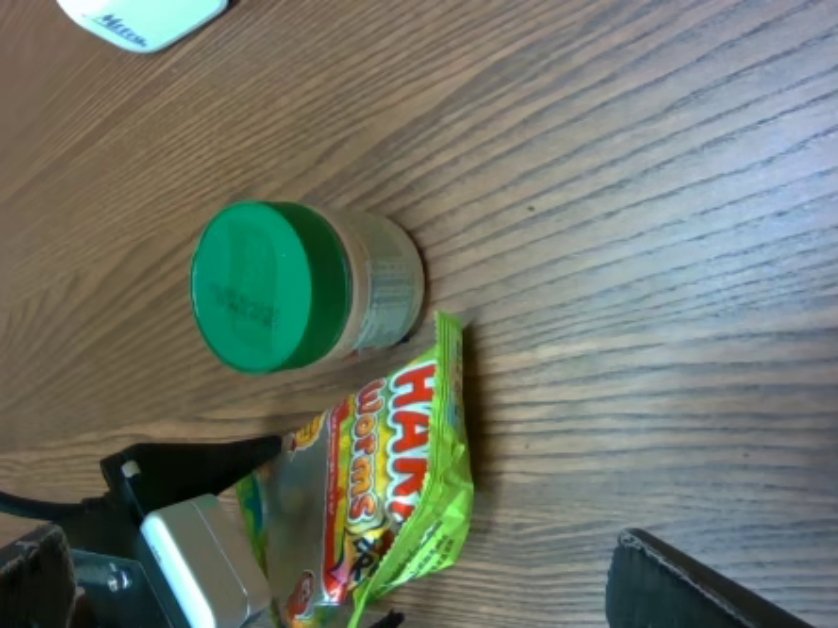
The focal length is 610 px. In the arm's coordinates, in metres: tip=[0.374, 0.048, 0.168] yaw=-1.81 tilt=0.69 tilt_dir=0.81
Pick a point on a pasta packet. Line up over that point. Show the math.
Pasta packet: at (355, 502)
Where the gripper would land: (605, 388)
Gap right in the picture ≈ -0.076 m
Gap up in the picture ≈ -0.045 m
Picture right, in the arm's axes = (cos(yaw), sin(yaw)) = (cos(-1.81), sin(-1.81)) = (-0.237, -0.972)
Picture up, in the arm's axes = (-sin(yaw), cos(yaw)) = (0.972, -0.237)
Move = gap right × picture right + gap up × picture up = -0.076 × (-0.237, -0.972) + (-0.045) × (0.972, -0.237) = (-0.026, 0.085) m
New position = tip + move = (0.374, 0.048) + (-0.026, 0.085) = (0.348, 0.133) m
Length of the move = √((-0.026)² + 0.085²) = 0.089 m
Lined up already (within 0.02 m)? 0.089 ≥ 0.02, so no
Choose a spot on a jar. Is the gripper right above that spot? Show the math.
Jar: at (306, 272)
Where the gripper would land: (605, 388)
Gap right in the picture ≈ -0.082 m
Gap up in the picture ≈ 0.044 m
Picture right, in the arm's axes = (cos(yaw), sin(yaw)) = (cos(-1.81), sin(-1.81)) = (-0.237, -0.972)
Picture up, in the arm's axes = (-sin(yaw), cos(yaw)) = (0.972, -0.237)
Move = gap right × picture right + gap up × picture up = -0.082 × (-0.237, -0.972) + 0.044 × (0.972, -0.237) = (0.062, 0.069) m
New position = tip + move = (0.374, 0.048) + (0.062, 0.069) = (0.436, 0.117) m
Length of the move = √(0.062² + 0.069²) = 0.093 m
Lined up (within 0.02 m)? 0.093 ≥ 0.02, so no
